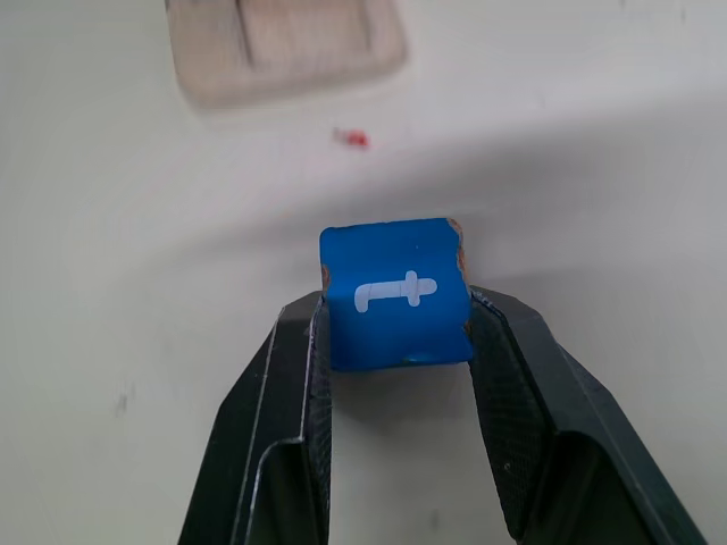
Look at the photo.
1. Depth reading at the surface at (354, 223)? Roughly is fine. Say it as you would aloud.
one hundred seventeen millimetres
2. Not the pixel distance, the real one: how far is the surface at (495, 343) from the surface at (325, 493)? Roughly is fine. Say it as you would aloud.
thirty-eight millimetres
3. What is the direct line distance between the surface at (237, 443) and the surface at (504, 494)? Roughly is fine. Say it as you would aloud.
forty-five millimetres
